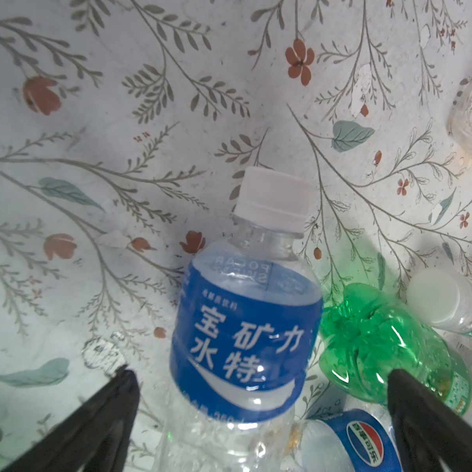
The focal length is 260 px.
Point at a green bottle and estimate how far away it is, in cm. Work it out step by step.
Location: (371, 343)
Endpoints: (357, 398), (412, 312)
Size in the image = √((412 - 357)² + (398 - 312)²) = 102 px
Actual size ≈ 5.6 cm
Depth = focal length · actual size / size in the image = 260 · 5.6 / 102 = 14.3 cm
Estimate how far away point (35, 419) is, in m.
0.13
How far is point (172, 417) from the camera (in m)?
0.11
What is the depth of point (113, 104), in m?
0.11
